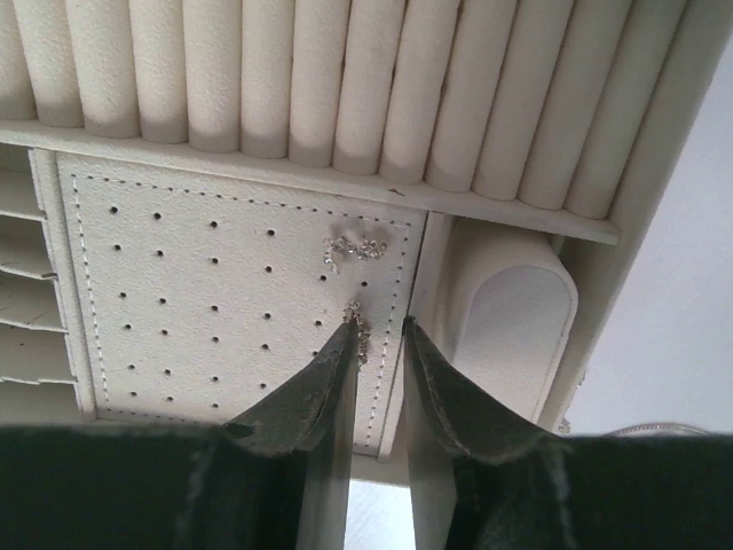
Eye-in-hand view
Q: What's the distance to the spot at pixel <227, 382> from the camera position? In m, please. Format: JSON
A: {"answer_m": 0.169}
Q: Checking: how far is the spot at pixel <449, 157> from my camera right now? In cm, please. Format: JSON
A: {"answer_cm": 13.4}
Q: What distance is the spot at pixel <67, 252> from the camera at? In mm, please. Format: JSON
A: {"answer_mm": 147}
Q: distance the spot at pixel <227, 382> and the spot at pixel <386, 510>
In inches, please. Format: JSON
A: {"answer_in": 7.5}
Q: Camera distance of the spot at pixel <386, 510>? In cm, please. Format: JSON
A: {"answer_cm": 31.1}
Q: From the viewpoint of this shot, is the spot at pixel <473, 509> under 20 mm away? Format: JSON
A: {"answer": false}
